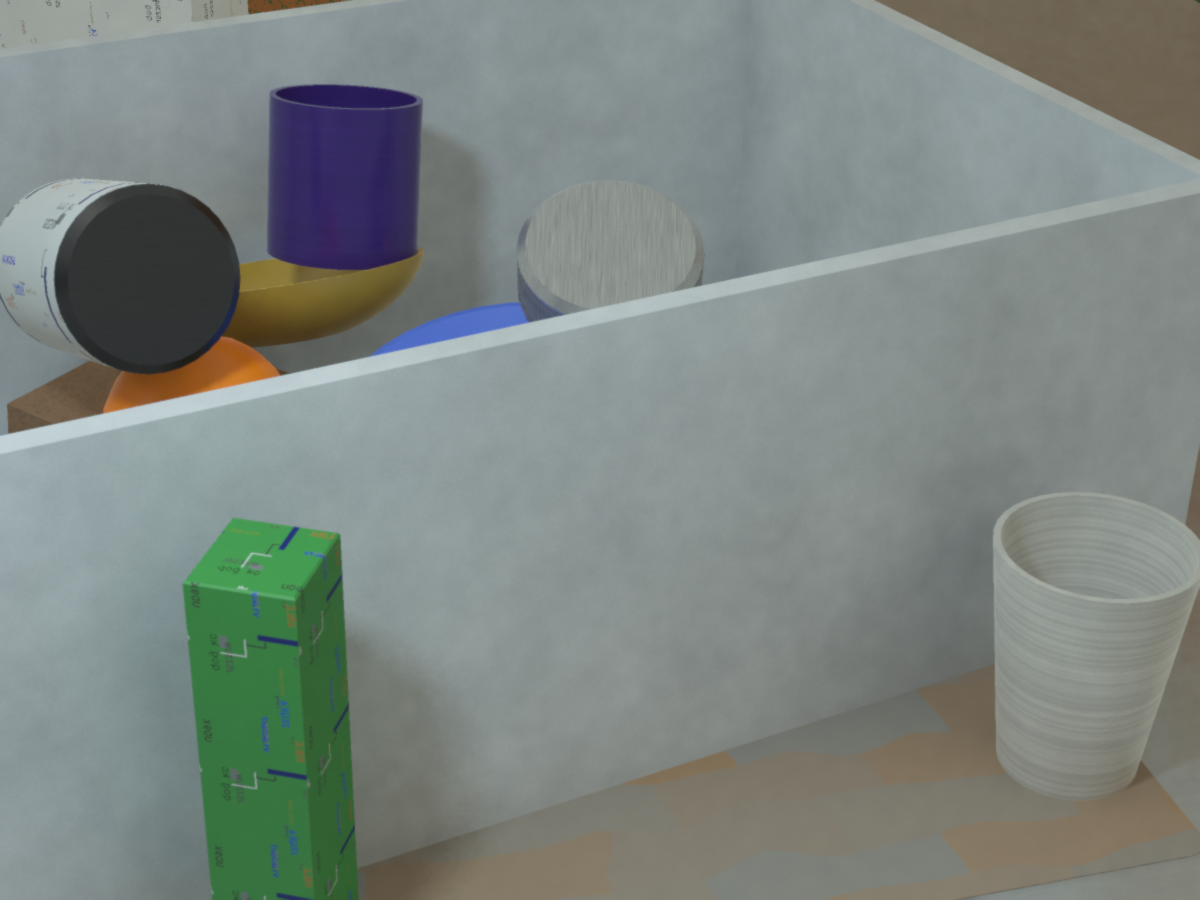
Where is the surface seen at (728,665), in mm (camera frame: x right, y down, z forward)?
(54, 91, 902)

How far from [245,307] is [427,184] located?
8.20 inches

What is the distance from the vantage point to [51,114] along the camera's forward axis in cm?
106.0

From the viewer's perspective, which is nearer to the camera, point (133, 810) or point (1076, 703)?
point (133, 810)

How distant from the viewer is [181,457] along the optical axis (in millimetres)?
730

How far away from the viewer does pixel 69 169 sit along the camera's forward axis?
1077 millimetres

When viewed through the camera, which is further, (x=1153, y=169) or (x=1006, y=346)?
(x=1153, y=169)

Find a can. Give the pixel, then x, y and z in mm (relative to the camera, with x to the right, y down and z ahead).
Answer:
(605,249), at (2, -90, 960)

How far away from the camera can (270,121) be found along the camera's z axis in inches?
40.59

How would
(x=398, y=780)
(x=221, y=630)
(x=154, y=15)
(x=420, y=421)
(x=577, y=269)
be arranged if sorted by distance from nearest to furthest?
1. (x=221, y=630)
2. (x=420, y=421)
3. (x=398, y=780)
4. (x=577, y=269)
5. (x=154, y=15)

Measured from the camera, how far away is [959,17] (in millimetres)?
1825

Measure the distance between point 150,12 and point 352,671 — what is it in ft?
1.62

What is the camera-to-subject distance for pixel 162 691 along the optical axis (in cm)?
77.0

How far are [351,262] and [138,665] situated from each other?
0.32 m

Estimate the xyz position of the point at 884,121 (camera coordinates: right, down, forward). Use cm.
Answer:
(15.1, -17.5, 113.3)

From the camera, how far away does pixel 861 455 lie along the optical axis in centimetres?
88.4

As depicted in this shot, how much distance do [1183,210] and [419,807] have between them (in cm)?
40.9

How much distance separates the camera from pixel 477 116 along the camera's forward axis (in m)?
1.18
